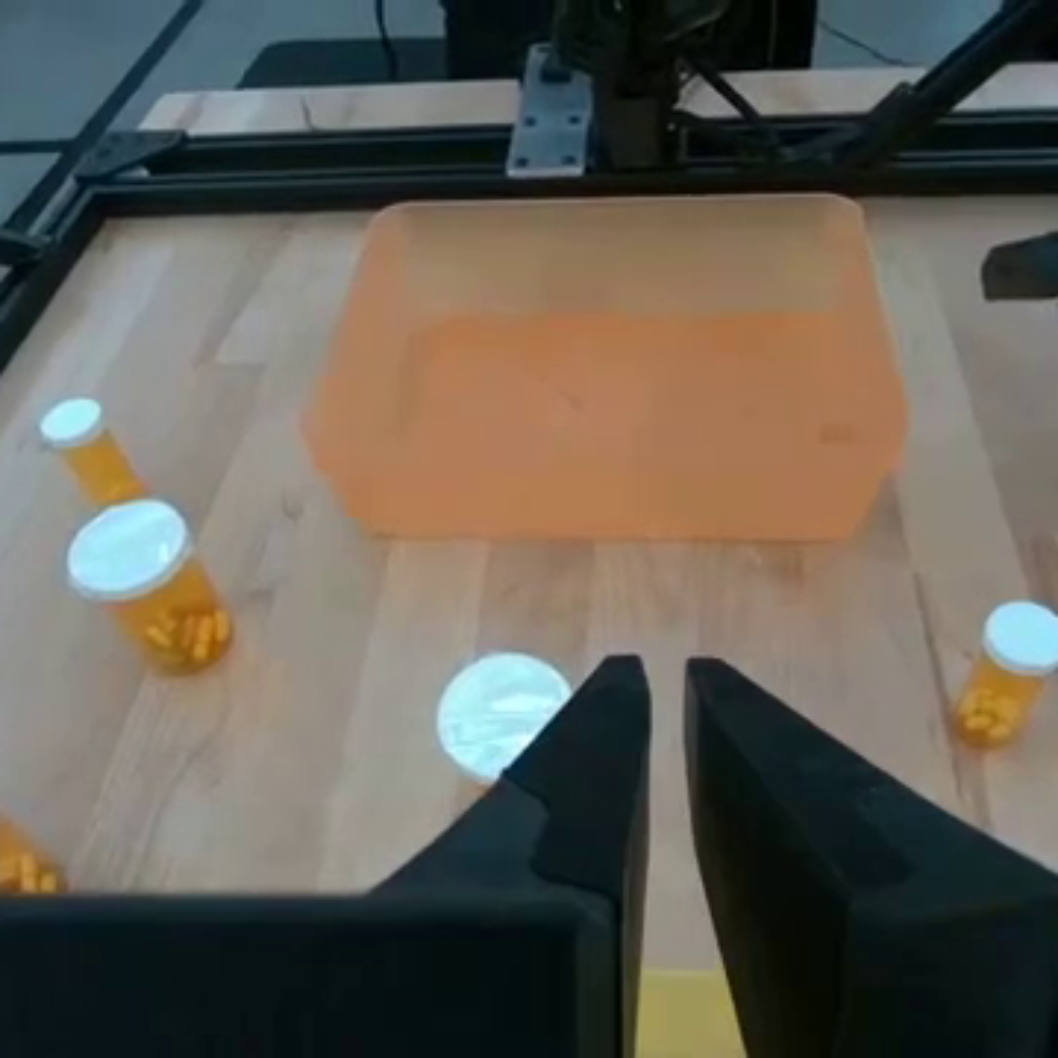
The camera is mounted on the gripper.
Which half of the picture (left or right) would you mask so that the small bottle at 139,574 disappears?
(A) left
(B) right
A

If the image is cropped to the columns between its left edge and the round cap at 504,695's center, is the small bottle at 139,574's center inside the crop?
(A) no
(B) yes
B

